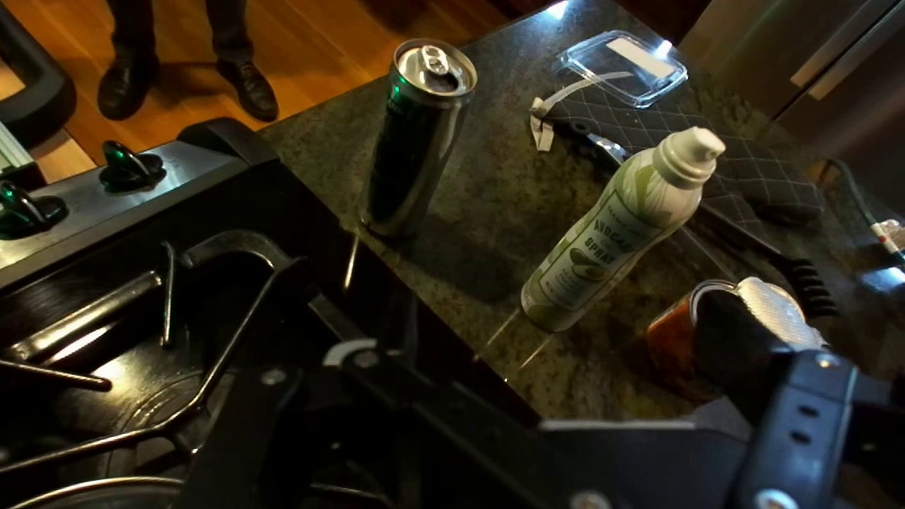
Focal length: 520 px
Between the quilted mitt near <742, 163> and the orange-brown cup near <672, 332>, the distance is 30.1 centimetres.
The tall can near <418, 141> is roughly 5.3 centimetres across.
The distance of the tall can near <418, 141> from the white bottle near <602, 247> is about 14.2 centimetres.
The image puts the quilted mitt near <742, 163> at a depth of 62.4 centimetres.
